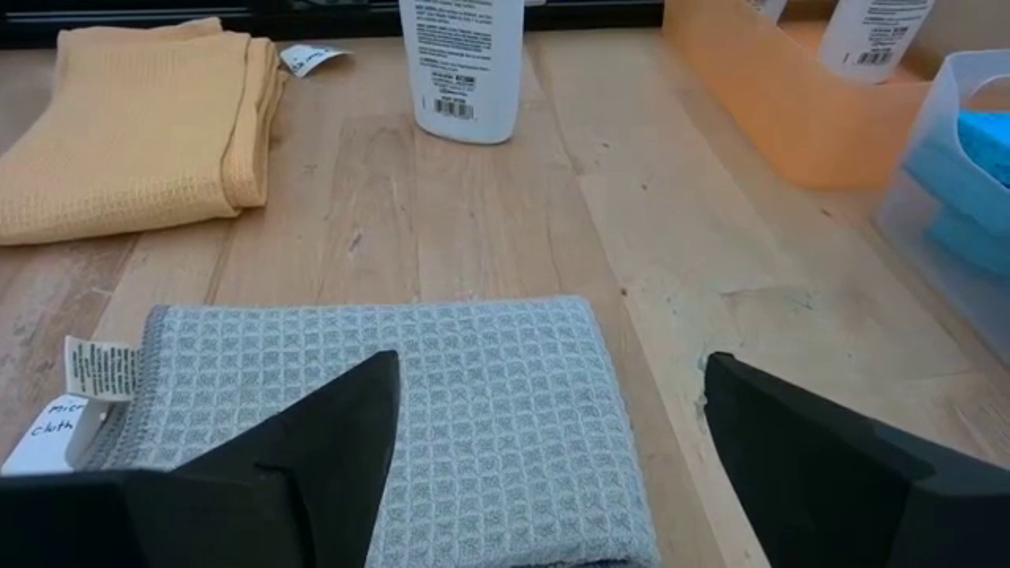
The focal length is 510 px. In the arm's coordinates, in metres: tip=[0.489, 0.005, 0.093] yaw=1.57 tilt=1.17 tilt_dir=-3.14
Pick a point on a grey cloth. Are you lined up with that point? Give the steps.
Grey cloth: at (516, 494)
Spot straight below the gripper: (546, 503)
Gap right in the image ≈ -0.008 m
Gap up in the image ≈ 0.003 m
Image right, in the arm's axes = (cos(yaw), sin(yaw)) = (cos(1.57), sin(1.57)) = (0.001, 1.000)
Image up, in the arm's axes = (-sin(yaw), cos(yaw)) = (-1.000, 0.001)
Move = gap right × image right + gap up × image up = -0.008 × (0.001, 1.000) + 0.003 × (-1.000, 0.001) = (-0.003, -0.008) m
Goal = tip + move = (0.489, 0.005) + (-0.003, -0.008) = (0.486, -0.003) m
Length of the move = √((-0.003)² + (-0.008)²) = 0.009 m
Lined up (within 0.02 m)? 0.009 < 0.02, so yes
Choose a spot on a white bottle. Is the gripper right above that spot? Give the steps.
White bottle: at (461, 32)
Spot straight below the gripper: (546, 503)
Gap right in the image ≈ -0.035 m
Gap up in the image ≈ 0.228 m
Image right, in the arm's axes = (cos(yaw), sin(yaw)) = (cos(1.57), sin(1.57)) = (0.001, 1.000)
Image up, in the arm's axes = (-sin(yaw), cos(yaw)) = (-1.000, 0.001)
Move = gap right × image right + gap up × image up = -0.035 × (0.001, 1.000) + 0.228 × (-1.000, 0.001) = (-0.228, -0.035) m
Goal = tip + move = (0.489, 0.005) + (-0.228, -0.035) = (0.261, -0.030) m
Length of the move = √((-0.228)² + (-0.035)²) = 0.231 m
Lined up (within 0.02 m)? 0.231 ≥ 0.02, so no
